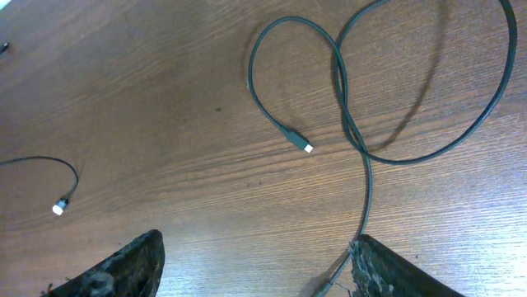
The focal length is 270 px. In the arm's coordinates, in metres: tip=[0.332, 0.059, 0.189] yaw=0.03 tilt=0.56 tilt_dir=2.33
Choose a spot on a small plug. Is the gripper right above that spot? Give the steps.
Small plug: pixel (291, 135)
Spot straight below the gripper: (335, 178)
Offset right in the picture ≈ -0.046 m
Offset up in the picture ≈ 0.044 m
Picture right, in the arm's axes = (cos(yaw), sin(yaw)) = (cos(0.03), sin(0.03)) = (1.000, 0.030)
Picture up, in the arm's axes = (-sin(yaw), cos(yaw)) = (-0.030, 1.000)
Move = offset right * picture right + offset up * picture up = -0.046 * (1.000, 0.030) + 0.044 * (-0.030, 1.000) = (-0.047, 0.043) m
Target = tip + move = (0.332, 0.059) + (-0.047, 0.043) = (0.285, 0.102) m
Distance to move = sqrt((-0.047)^2 + 0.043^2) = 0.064 m
Lined up (within 0.02 m)? 0.064 >= 0.02, so no
